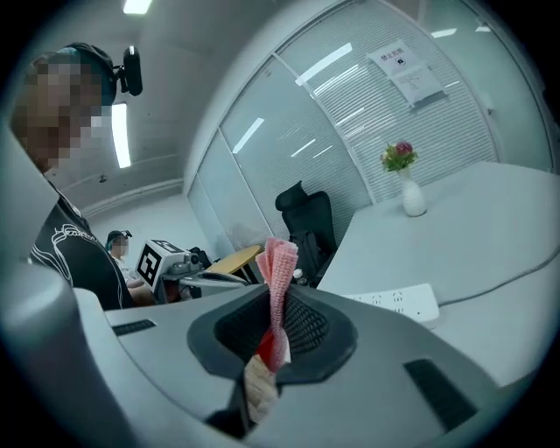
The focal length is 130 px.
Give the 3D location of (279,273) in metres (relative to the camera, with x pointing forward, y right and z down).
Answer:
(0.097, 0.001, 0.040)

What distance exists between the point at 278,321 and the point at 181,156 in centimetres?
357.7

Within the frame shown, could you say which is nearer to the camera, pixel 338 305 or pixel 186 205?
pixel 338 305

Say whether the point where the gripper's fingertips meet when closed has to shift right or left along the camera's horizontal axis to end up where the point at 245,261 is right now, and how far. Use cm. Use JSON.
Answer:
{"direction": "left", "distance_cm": 31.7}

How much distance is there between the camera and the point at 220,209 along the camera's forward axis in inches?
85.36

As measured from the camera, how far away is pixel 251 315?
75mm

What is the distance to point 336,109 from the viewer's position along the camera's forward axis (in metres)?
0.763

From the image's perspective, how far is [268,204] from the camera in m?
1.480

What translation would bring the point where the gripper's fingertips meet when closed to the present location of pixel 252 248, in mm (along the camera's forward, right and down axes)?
(1548, -320, 309)

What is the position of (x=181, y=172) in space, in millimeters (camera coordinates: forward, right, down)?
(2728, -2364, -1176)

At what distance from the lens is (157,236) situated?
8.172 feet

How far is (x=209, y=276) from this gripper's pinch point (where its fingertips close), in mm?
165

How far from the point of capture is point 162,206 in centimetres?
270.7

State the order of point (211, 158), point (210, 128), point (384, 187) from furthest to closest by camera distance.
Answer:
1. point (211, 158)
2. point (210, 128)
3. point (384, 187)

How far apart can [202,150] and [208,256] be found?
8.041 ft

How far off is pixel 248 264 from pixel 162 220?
2743mm

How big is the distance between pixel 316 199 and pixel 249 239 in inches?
49.99

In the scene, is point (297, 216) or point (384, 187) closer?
point (384, 187)

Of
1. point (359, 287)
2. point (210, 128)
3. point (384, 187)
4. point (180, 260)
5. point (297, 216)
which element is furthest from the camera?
point (210, 128)

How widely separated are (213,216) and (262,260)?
2617 mm

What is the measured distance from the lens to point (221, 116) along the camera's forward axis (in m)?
1.373

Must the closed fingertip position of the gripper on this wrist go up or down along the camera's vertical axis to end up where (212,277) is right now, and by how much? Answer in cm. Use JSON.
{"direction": "down", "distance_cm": 5.0}

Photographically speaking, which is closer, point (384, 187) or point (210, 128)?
point (384, 187)

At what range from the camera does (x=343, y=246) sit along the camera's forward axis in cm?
56.0

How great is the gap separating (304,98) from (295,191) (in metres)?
0.792

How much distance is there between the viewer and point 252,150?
1330 millimetres

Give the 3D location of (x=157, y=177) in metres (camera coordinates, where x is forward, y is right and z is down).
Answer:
(2.571, -3.060, -1.103)
